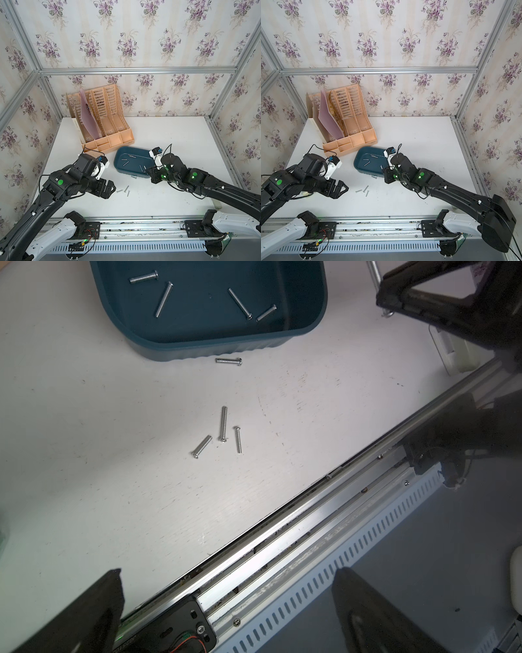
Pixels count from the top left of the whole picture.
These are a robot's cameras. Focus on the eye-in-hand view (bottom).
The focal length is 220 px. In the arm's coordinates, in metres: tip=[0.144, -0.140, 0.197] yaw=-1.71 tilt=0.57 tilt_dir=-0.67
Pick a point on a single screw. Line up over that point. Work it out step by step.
Single screw: pixel (228, 361)
Where the gripper would land: (185, 500)
Offset right in the image: about 0.055 m
Offset up in the image: about 0.168 m
Image right, in the arm's axes = (cos(yaw), sin(yaw)) = (cos(-1.71), sin(-1.71)) = (-0.139, -0.990)
Image up, in the arm's axes = (-sin(yaw), cos(yaw)) = (0.990, -0.139)
Move = offset right * image right + offset up * image up = 0.055 * (-0.139, -0.990) + 0.168 * (0.990, -0.139) = (0.159, -0.078) m
Goal = tip + move = (0.144, -0.140) + (0.159, -0.078) = (0.303, -0.218) m
Length of the move = sqrt(0.159^2 + (-0.078)^2) = 0.177 m
Lined up before the move (within 0.02 m)? 0.177 >= 0.02, so no
